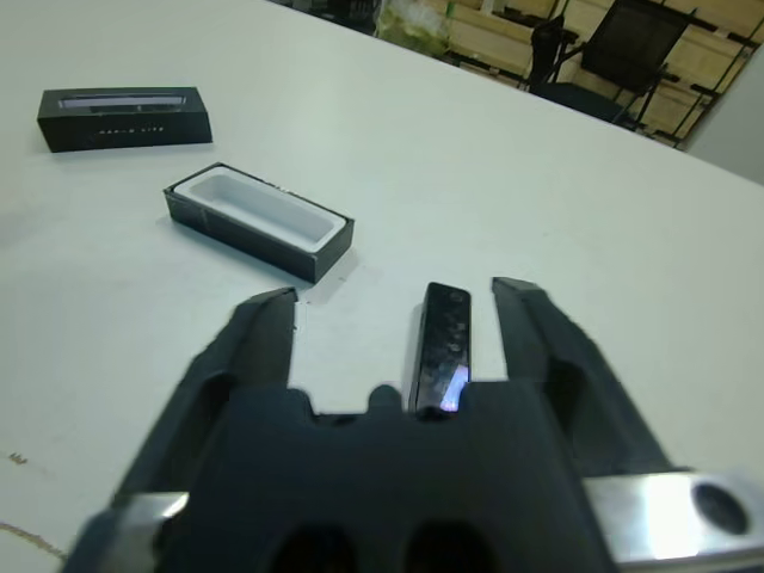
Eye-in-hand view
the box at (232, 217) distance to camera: 21 cm.
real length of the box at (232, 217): 11 cm.
